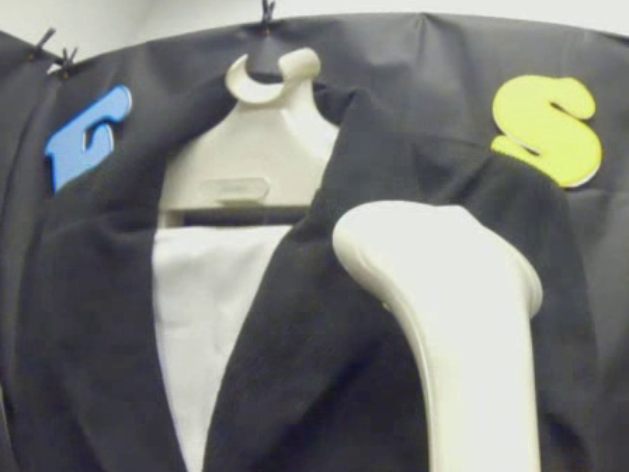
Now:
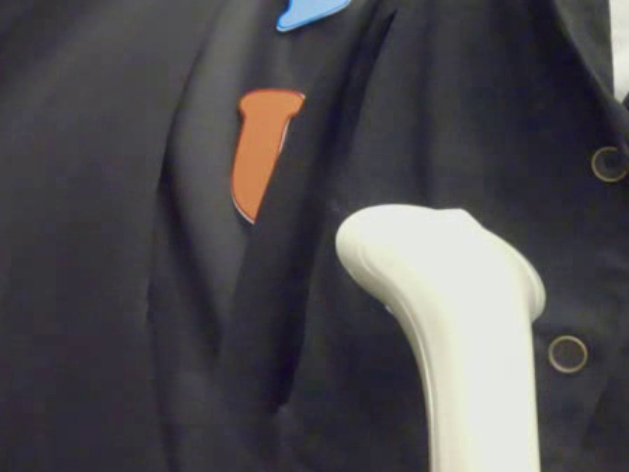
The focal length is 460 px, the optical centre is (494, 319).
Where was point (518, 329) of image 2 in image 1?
moved
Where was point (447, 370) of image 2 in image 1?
moved
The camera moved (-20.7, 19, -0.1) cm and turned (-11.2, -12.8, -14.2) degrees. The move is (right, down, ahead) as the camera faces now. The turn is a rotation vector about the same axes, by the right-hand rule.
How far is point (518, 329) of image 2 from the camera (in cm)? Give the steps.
Match in image 1: it moved, so can't triangulate
Depth ~ 13.5 cm
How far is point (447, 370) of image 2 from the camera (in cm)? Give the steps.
Match in image 1: it moved, so can't triangulate
Depth ~ 12.4 cm
